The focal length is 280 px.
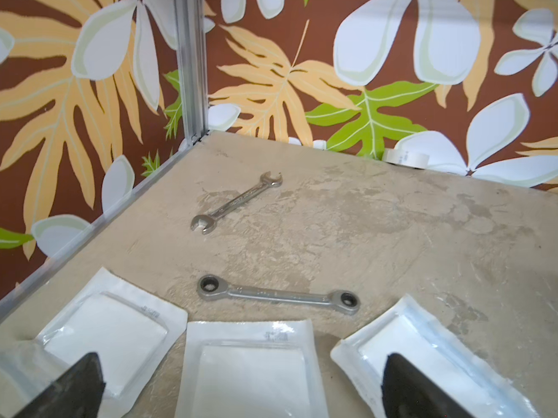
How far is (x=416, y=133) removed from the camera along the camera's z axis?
0.487 m

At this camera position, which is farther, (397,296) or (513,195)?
(513,195)

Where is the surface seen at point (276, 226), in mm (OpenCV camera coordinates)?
(-5, 19, 326)

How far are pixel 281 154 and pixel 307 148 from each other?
0.051 m

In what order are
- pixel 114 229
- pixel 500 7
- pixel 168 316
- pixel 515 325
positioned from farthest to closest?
pixel 500 7
pixel 114 229
pixel 515 325
pixel 168 316

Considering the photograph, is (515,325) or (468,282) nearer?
(515,325)

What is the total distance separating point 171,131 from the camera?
19.53 inches

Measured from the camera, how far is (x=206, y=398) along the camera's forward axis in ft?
0.584

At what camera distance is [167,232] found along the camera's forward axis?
0.297 meters

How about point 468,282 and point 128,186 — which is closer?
point 468,282

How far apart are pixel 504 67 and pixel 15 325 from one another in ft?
1.991

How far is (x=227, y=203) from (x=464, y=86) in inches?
14.57

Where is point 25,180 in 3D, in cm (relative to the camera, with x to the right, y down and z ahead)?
(-25.7, -2.7, 25.5)

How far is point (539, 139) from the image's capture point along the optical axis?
45.5 centimetres

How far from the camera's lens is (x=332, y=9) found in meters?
0.422

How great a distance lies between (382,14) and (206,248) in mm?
382

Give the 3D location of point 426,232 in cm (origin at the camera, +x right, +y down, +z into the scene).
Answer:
(16.3, 2.5, 34.5)

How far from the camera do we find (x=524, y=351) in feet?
0.801

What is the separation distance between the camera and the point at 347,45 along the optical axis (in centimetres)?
44.2

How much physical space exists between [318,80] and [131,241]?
371 mm

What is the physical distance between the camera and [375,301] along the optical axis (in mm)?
262

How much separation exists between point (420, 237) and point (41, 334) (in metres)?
0.368

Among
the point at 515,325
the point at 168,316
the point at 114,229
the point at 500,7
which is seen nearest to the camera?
the point at 168,316
